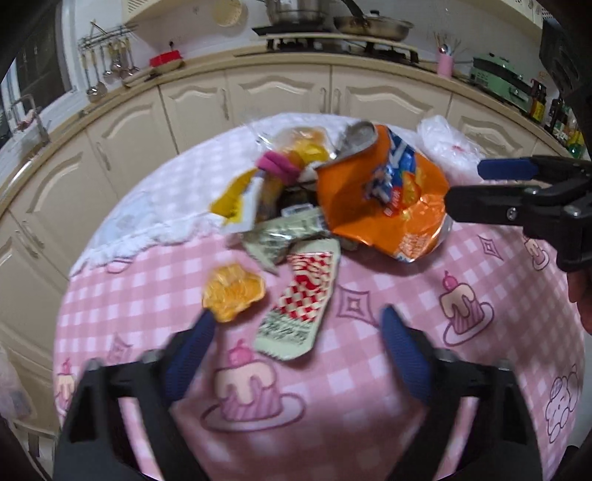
Query: Pick the orange snack bag at (x=381, y=192) as your reference: is the pink scrap to the left or to the right in the frame?
Result: Left.
Query: The small orange crumpled wrapper at (x=233, y=296) doesn't move. Which way, right or left, does the orange snack bag at (x=381, y=192) need to travel in the image to reach it?
Result: Left.
Query: With the gripper fingers opening to 14 millimetres, is the red-white checkered wrapper at (x=300, y=307) narrow enough to fit between them? True or false?
Result: False.
Query: Locate the orange snack bag at (x=381, y=192) first; is the yellow wrapper at (x=237, y=200) on its left or right side in the image?
Result: Left.
Query: Image-space vertical direction needed to move the red-white checkered wrapper at (x=300, y=307) onto the pink scrap: up or down?
Result: Up.
